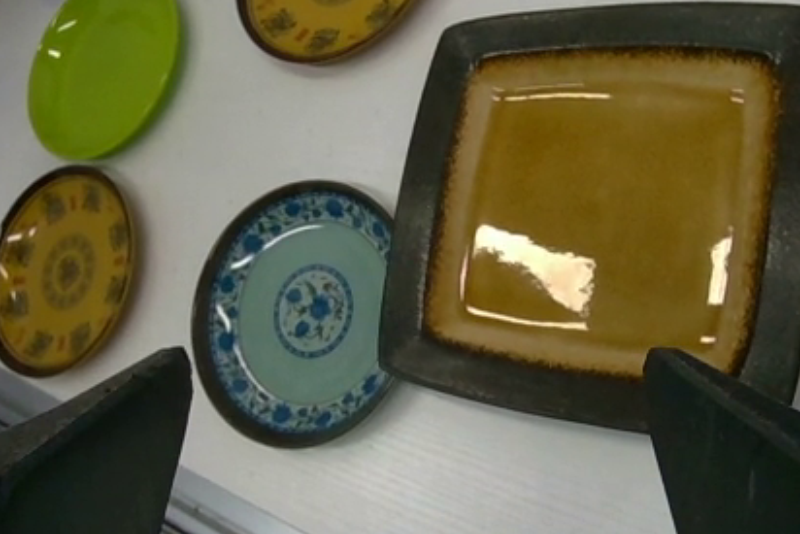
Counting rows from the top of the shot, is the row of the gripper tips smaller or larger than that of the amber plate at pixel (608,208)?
The row number is larger for the gripper tips.
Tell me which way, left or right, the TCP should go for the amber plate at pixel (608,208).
right
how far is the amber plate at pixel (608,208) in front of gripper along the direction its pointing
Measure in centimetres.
About 17.6cm along the axis.
